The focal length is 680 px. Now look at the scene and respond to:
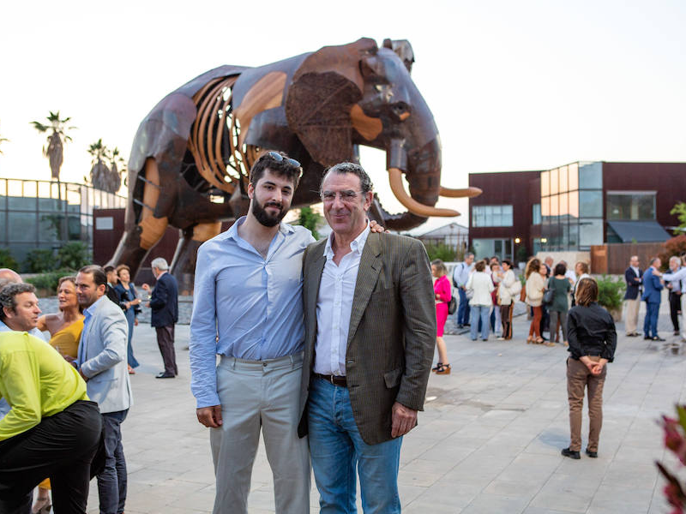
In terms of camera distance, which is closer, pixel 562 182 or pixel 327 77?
pixel 327 77

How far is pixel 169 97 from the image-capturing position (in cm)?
1235

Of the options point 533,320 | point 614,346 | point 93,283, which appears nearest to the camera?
point 93,283

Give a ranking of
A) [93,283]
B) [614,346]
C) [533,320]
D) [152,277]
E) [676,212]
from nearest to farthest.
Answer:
[93,283] < [614,346] < [533,320] < [152,277] < [676,212]

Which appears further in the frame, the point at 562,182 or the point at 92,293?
the point at 562,182

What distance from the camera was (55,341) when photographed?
411 centimetres

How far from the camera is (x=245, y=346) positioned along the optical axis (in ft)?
9.44

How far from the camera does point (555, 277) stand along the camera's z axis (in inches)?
448

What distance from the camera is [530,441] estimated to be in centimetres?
559

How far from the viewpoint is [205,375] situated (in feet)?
9.36

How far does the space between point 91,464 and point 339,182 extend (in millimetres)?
1963

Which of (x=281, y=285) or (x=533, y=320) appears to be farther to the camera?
(x=533, y=320)

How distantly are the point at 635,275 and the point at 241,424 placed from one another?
35.8ft

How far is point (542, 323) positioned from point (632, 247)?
82.9 feet

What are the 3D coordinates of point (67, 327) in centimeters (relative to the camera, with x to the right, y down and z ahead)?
(-168, 43, 415)

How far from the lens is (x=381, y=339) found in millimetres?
2767

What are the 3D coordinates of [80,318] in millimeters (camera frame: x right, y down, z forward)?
(-1627, 380, 4225)

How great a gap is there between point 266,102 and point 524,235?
1702 inches

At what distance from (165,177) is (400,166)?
483cm

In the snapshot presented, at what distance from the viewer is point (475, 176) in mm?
51962

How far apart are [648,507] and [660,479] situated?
0.51 metres

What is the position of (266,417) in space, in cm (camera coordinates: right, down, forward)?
(-32, 67, 285)

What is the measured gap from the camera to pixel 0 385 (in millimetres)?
2924
